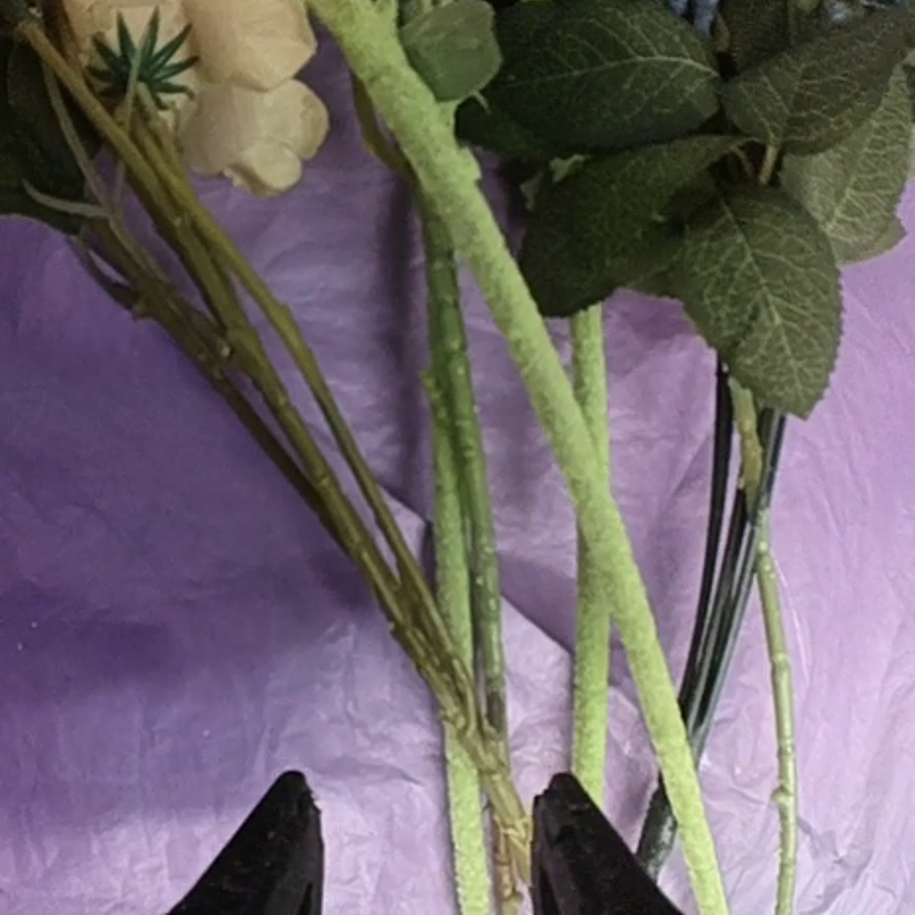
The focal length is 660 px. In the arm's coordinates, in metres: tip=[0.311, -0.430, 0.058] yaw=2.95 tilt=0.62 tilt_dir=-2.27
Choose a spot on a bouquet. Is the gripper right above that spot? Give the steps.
Bouquet: at (706, 137)
Going straight down, the gripper lands at: (367, 737)
Error right in the image ≈ 0.053 m
Error up in the image ≈ 0.117 m
Image right, in the arm's axes = (cos(yaw), sin(yaw)) = (cos(2.95), sin(2.95)) = (-0.982, 0.190)
Image up, in the arm's axes = (-sin(yaw), cos(yaw)) = (-0.190, -0.982)
Move = error right · image right + error up · image up = 0.053 · (-0.982, 0.190) + 0.117 · (-0.190, -0.982) = (-0.074, -0.105) m
Target = tip + move = (0.311, -0.430) + (-0.074, -0.105) = (0.237, -0.535) m
Length of the move = √((-0.074)² + (-0.105)²) = 0.128 m
Lined up (within 0.02 m)? 0.128 ≥ 0.02, so no
